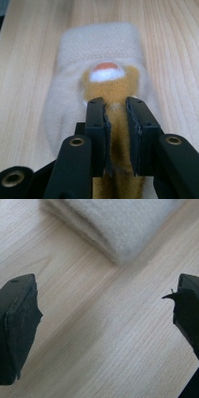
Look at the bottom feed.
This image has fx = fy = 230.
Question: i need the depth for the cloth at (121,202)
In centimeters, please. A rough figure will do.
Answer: 14 centimeters

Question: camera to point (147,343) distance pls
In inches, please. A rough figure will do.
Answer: 6 inches

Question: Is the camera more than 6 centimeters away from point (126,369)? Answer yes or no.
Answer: yes

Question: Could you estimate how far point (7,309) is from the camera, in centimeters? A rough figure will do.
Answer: 7 centimeters

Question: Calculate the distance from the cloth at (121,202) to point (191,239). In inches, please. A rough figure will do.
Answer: 3 inches

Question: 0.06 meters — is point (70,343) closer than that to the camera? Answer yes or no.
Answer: no

